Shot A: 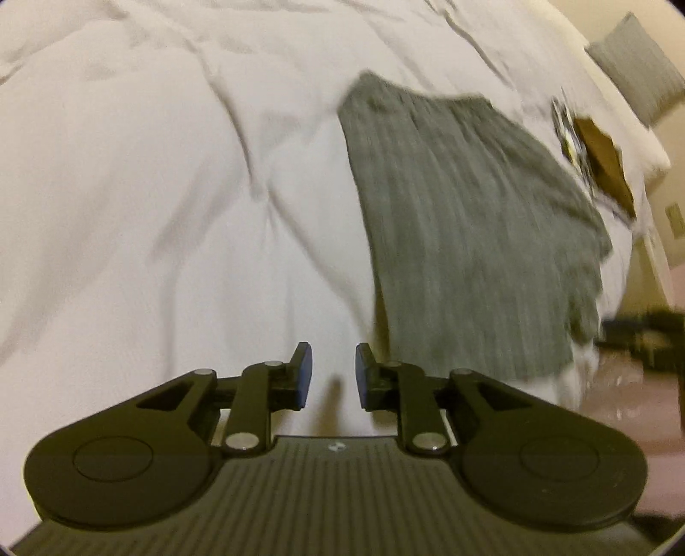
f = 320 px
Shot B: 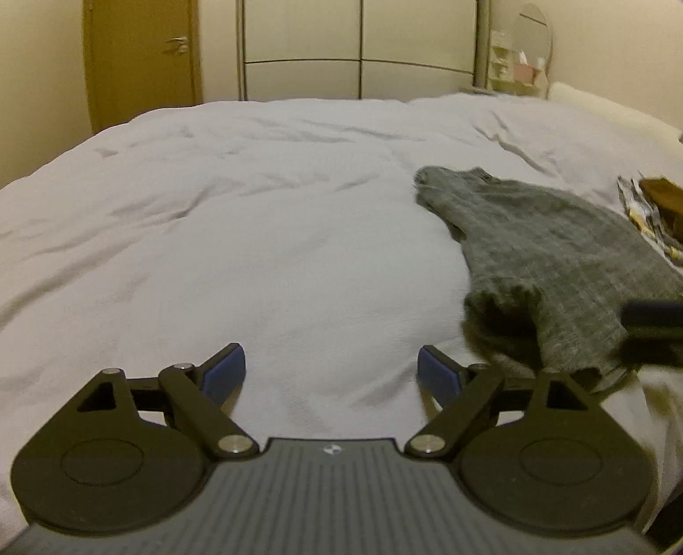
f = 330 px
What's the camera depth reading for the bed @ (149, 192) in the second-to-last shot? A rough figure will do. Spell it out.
one hundred seventy-six millimetres
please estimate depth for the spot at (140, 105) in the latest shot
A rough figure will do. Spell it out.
one thousand five hundred ninety-seven millimetres
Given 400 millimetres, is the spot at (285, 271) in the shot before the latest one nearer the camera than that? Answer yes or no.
yes
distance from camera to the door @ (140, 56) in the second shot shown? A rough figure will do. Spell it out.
one thousand four hundred ten millimetres
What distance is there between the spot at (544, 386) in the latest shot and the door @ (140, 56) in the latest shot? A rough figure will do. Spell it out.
two thousand three hundred sixty-nine millimetres
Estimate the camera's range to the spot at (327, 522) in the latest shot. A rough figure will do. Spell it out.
forty-one millimetres
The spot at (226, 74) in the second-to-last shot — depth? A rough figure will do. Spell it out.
two hundred thirty-two millimetres
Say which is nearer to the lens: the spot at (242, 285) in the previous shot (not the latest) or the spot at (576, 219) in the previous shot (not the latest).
the spot at (242, 285) in the previous shot (not the latest)
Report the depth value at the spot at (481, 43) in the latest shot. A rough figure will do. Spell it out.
one thousand eight hundred seventy-one millimetres
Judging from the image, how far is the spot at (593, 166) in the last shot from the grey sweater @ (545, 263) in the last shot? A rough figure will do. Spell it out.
five hundred forty-one millimetres
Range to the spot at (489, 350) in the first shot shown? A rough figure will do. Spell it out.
two hundred twenty-five millimetres
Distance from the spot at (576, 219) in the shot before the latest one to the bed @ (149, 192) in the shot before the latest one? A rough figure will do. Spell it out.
five hundred thirteen millimetres
